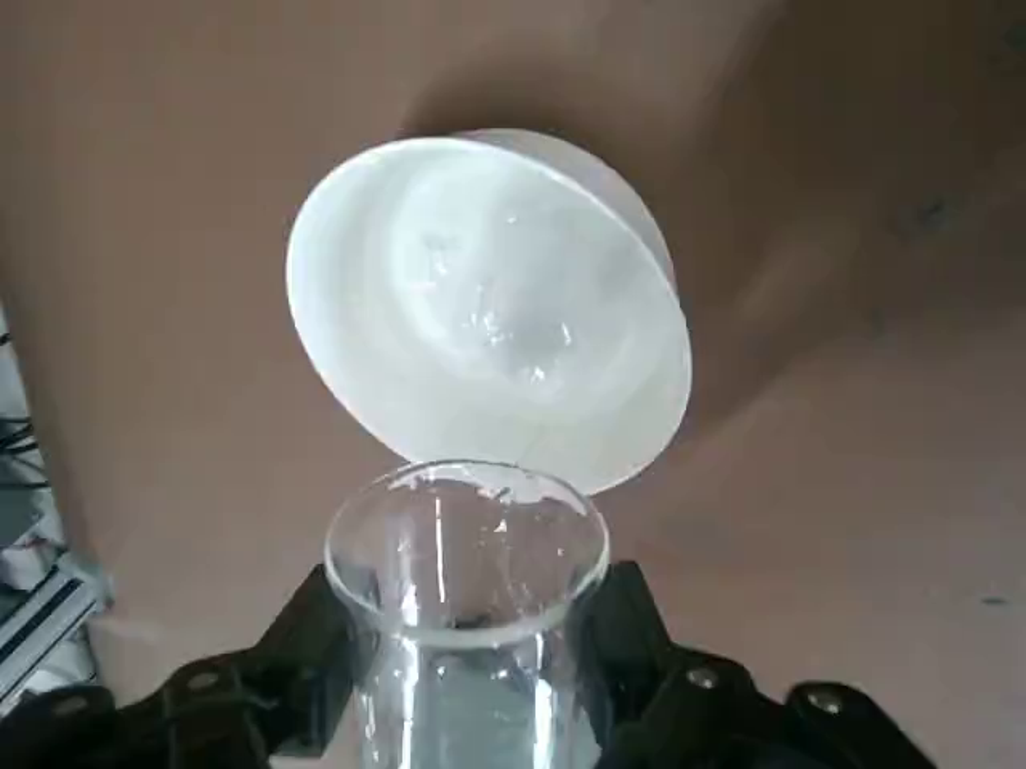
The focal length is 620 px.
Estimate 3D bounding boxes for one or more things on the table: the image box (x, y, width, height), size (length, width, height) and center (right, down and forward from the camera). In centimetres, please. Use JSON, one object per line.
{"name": "white bowl", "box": [287, 130, 404, 363], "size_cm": [11.5, 11.1, 4.7], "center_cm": [-0.5, -2.4, 18.8]}

